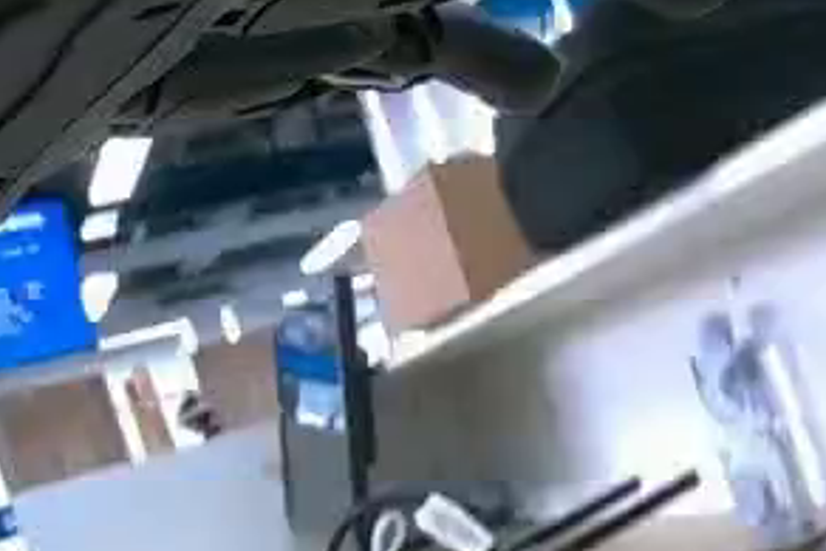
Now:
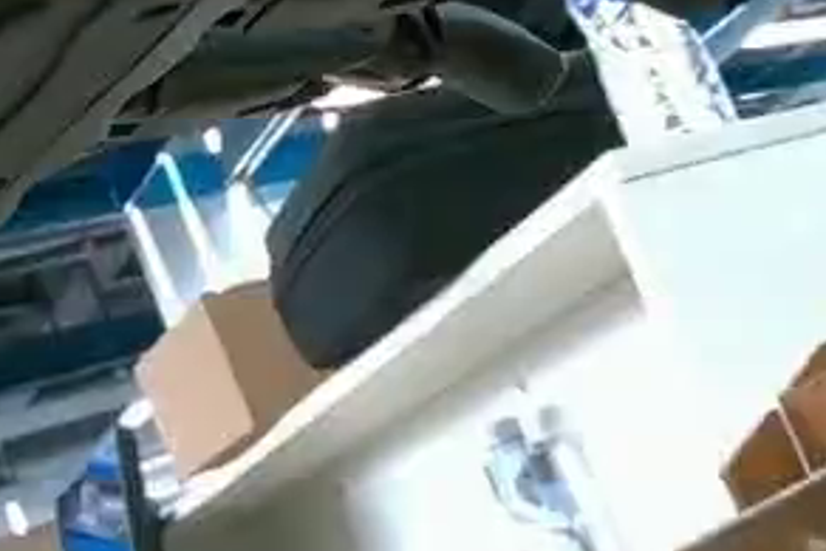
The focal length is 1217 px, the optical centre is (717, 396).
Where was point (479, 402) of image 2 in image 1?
[690, 291]
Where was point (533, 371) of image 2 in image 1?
[748, 268]
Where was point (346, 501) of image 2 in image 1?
[548, 367]
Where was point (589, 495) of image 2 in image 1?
[793, 398]
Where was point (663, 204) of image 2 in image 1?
out of view
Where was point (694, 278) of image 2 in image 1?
out of view
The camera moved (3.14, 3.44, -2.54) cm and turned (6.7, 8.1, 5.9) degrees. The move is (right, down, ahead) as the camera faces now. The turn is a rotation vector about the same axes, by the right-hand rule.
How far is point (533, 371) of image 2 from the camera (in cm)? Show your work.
Match in image 1: (748, 268)
Lens distortion: small
Corrected for the turn = (748, 268) rotated by (-6.7, -8.1, -5.9) degrees = (570, 417)
Disparity in y = 417 - 371 = 46 px
Pixels from centre = 417 - 396 = 21 px
Depth = (focal length × move down - pixels from centre × move ahead) / disparity = (1217 × 3.44 - 21 × (-2.54)) / 46 = (4186.48 - (-53.34)) / 46 = 4239.82 / 46 = 92.2 cm
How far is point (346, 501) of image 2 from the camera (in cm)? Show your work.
Match in image 1: (548, 367)
Lens distortion: small
Corrected for the turn = (548, 367) rotated by (-6.7, -8.1, -5.9) degrees = (372, 538)
Disparity in y = 538 - 501 = 37 px
Pixels from centre = 538 - 396 = 142 px
Depth = (focal length × move down - pixels from centre × move ahead) / disparity = (1217 × 3.44 - 142 × (-2.54)) / 37 = (4186.48 - (-360.68)) / 37 = 4547.16 / 37 = 122.9 cm
